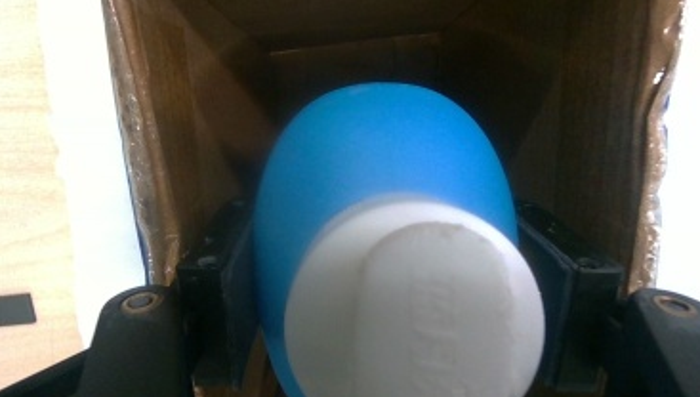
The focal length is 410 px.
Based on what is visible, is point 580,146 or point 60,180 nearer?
point 580,146

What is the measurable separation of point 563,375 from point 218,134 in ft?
0.324

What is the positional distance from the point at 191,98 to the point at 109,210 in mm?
186

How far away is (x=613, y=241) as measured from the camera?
2.76 inches

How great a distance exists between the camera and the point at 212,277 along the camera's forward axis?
0.224 ft

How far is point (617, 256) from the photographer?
0.070 meters

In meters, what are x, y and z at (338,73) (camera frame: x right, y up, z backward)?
(-0.006, 0.067, -0.221)

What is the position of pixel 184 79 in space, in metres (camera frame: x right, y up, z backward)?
(-0.038, 0.027, -0.092)

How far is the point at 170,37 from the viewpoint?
0.086 meters

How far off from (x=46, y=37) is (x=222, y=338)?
0.252 metres

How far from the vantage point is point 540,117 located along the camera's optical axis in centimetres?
11.2

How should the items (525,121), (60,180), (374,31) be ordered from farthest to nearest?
(60,180) → (374,31) → (525,121)

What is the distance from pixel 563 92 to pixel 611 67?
1.7 cm

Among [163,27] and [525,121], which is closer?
[163,27]

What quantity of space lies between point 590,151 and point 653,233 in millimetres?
22

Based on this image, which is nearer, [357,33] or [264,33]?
[264,33]

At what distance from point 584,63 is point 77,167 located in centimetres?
26.1

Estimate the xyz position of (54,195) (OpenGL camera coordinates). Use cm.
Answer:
(-18.8, 0.2, -25.4)

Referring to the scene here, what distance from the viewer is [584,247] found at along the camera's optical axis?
7.5cm

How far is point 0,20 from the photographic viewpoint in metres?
0.237

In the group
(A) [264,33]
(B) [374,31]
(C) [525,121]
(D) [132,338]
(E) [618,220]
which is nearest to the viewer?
(D) [132,338]

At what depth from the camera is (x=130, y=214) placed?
24.5 cm

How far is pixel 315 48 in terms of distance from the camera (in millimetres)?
216
